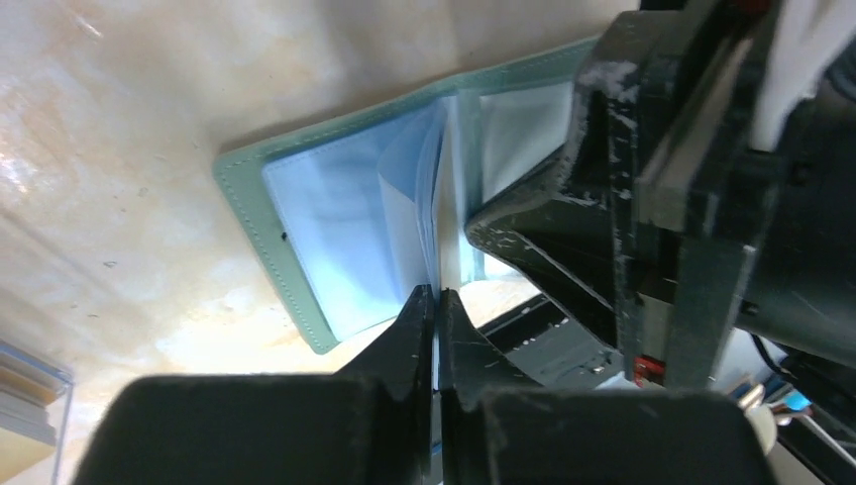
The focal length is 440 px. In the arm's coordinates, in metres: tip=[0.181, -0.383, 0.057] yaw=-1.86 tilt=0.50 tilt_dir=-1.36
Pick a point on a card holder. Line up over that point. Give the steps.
Card holder: at (369, 184)
Spot straight below the gripper: (395, 240)
Offset right in the image: about -0.008 m
Offset up in the image: about 0.027 m
Image right, in the arm's axes = (cos(yaw), sin(yaw)) = (cos(-1.86), sin(-1.86)) = (-0.285, -0.958)
Image up, in the arm's axes = (-sin(yaw), cos(yaw)) = (0.958, -0.285)
Move = offset right * image right + offset up * image up = -0.008 * (-0.285, -0.958) + 0.027 * (0.958, -0.285) = (0.028, 0.000) m
Goal = tip + move = (0.181, -0.383) + (0.028, 0.000) = (0.209, -0.383) m
Length of the move = sqrt(0.028^2 + 0.000^2) = 0.028 m
Lined up to begin with (within 0.02 m)? 0.028 >= 0.02, so no
